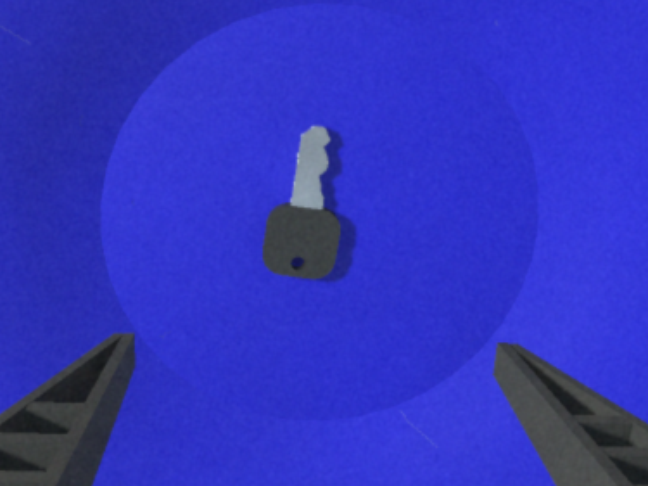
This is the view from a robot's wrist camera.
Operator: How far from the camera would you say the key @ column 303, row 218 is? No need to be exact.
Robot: about 7 inches
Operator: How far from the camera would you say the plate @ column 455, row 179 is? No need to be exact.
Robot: about 7 inches
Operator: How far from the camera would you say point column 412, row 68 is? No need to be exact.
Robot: about 7 inches
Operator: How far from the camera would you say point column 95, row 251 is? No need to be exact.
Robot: about 7 inches
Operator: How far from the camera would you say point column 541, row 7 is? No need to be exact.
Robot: about 6 inches
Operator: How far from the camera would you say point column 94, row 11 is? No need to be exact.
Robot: about 6 inches
